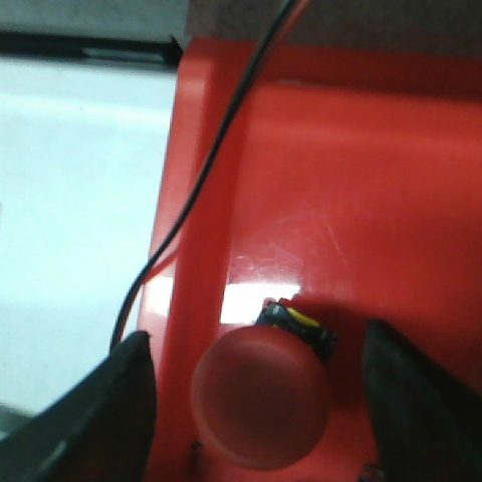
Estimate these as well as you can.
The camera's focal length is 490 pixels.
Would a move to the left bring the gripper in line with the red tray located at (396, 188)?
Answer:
no
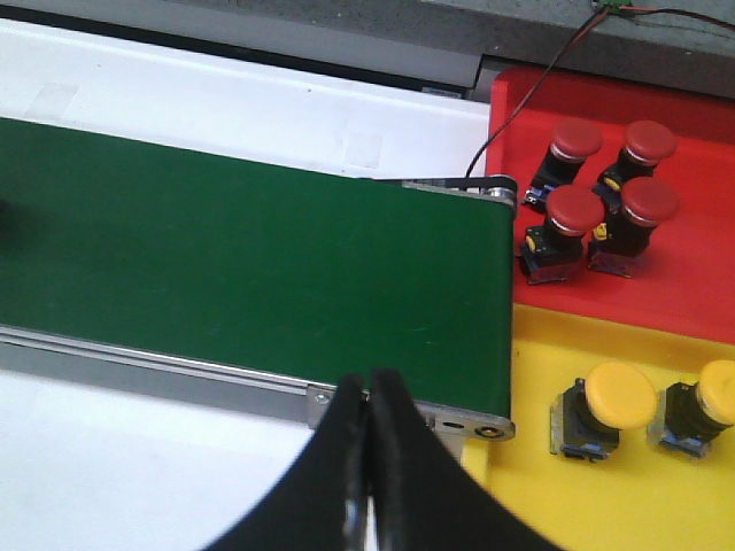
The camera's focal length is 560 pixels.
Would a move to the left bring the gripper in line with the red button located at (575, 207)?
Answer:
no
